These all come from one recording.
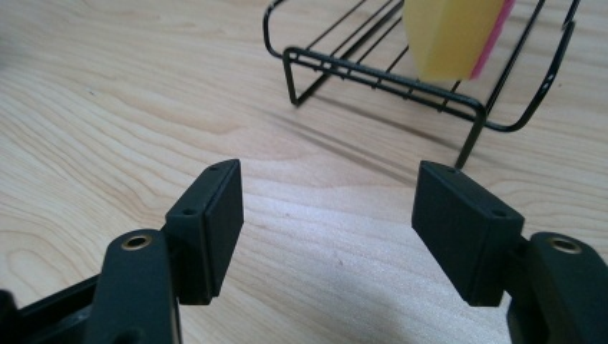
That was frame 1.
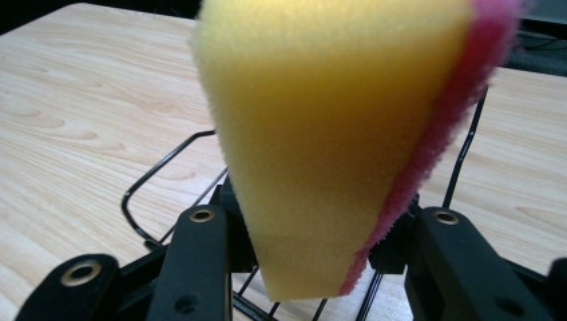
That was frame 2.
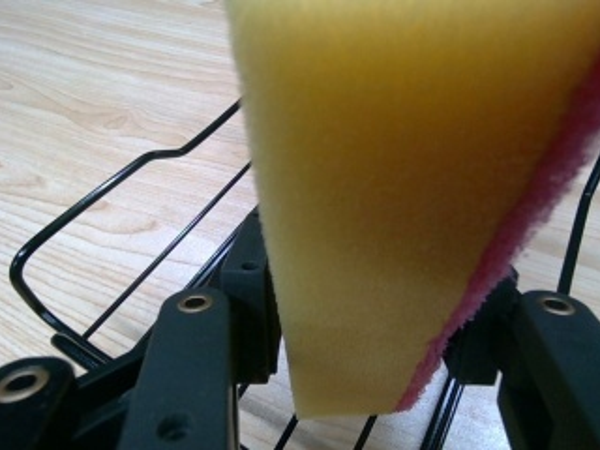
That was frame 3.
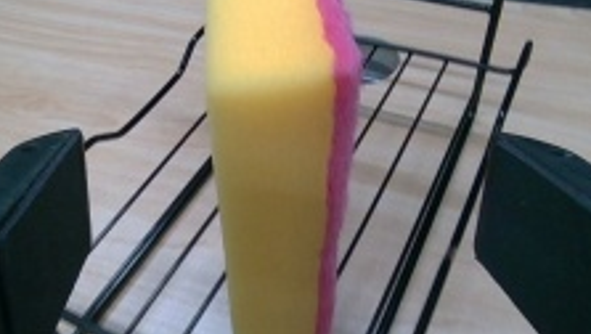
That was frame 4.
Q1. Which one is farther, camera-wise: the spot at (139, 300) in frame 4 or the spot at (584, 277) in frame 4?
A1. The spot at (139, 300) in frame 4

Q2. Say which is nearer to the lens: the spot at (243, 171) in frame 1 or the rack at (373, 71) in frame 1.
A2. The rack at (373, 71) in frame 1

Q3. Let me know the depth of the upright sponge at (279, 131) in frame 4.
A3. About 4.5 inches

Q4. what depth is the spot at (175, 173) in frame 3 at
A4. About 8.9 inches

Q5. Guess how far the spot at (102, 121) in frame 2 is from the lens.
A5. About 11.2 inches

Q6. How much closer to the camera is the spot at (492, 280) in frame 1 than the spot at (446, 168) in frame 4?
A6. 8.0 inches

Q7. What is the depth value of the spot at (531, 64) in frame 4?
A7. About 13.1 inches

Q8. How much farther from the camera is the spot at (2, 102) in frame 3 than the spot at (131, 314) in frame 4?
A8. 2.2 inches

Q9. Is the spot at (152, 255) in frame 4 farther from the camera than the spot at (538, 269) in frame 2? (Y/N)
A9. Y

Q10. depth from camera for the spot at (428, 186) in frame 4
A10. About 10.7 inches

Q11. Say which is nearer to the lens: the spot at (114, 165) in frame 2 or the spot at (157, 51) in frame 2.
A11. The spot at (114, 165) in frame 2

